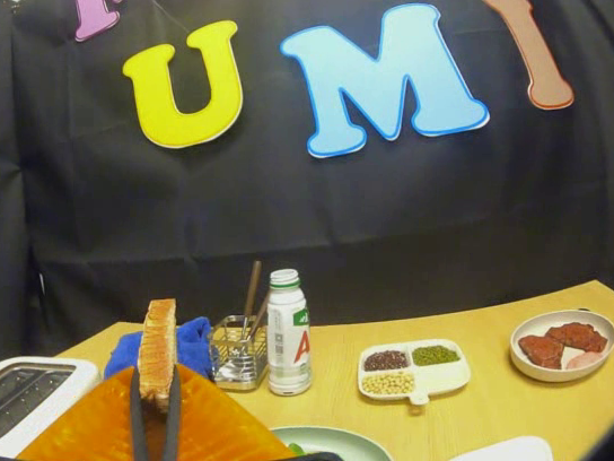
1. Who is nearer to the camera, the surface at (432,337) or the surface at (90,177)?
Of the surface at (432,337) and the surface at (90,177), the lower depth value goes to the surface at (432,337).
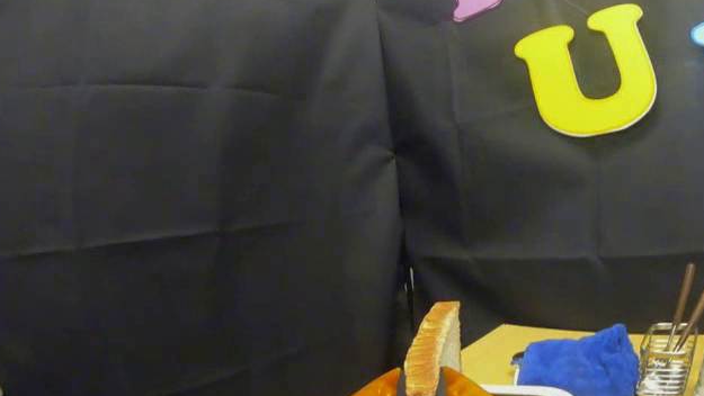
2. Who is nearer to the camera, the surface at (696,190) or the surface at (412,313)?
Of the surface at (696,190) and the surface at (412,313), the lower depth value goes to the surface at (696,190).
